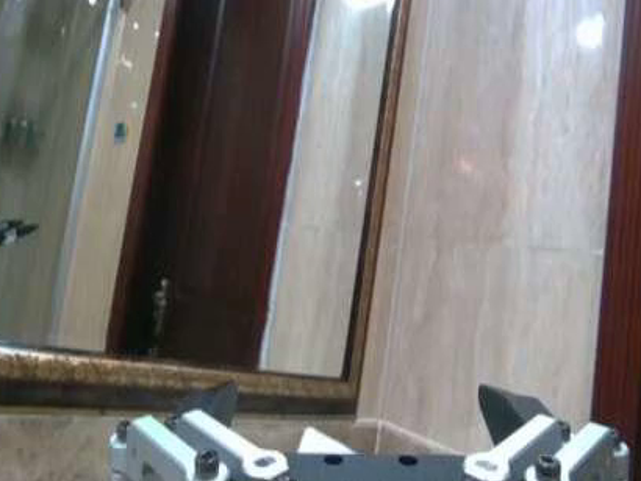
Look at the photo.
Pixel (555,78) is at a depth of 86.8cm.
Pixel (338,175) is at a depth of 115.0cm.
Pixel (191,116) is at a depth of 184.3cm.
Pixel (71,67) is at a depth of 221.2cm.
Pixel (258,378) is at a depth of 74.0cm.
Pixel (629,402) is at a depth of 69.2cm.
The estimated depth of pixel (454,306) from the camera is 92.2cm.
